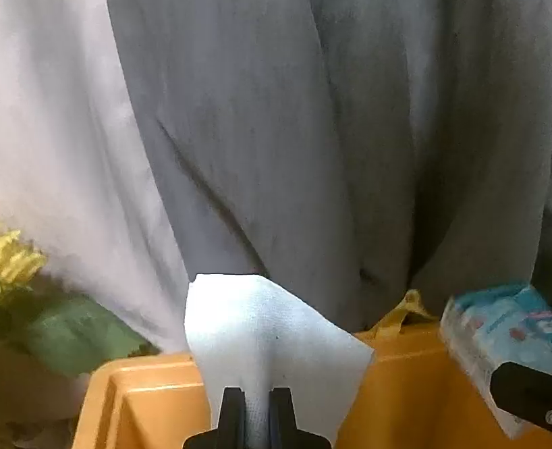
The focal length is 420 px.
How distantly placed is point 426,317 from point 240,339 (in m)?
0.21

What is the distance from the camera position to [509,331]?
15.3 centimetres

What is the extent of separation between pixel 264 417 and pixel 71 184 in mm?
217

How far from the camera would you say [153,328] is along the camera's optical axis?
31.5 cm

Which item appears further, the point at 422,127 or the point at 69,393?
the point at 422,127

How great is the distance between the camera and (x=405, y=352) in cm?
28.7

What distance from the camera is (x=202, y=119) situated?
27.8cm

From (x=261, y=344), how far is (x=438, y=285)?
23.9cm

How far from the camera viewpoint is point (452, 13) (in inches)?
11.50

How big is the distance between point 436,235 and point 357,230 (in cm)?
7.5

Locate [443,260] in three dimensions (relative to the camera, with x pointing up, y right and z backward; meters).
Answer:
(-0.025, 0.136, -0.319)

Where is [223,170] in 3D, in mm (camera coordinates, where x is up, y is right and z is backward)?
(38, -36, -289)

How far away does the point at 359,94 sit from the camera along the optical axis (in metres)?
0.28

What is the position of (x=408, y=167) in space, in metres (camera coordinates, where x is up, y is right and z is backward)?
(0.047, 0.104, -0.314)

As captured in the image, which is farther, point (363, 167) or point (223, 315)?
point (363, 167)

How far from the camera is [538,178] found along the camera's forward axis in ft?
0.89

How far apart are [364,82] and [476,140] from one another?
96mm

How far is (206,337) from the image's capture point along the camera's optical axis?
0.450 ft

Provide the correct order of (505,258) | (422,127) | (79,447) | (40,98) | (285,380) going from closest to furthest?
(285,380), (79,447), (40,98), (505,258), (422,127)

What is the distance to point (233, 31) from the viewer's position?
242mm

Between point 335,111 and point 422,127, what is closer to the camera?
point 335,111

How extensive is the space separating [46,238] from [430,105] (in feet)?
1.12

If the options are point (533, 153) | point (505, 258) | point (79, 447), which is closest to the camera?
point (79, 447)
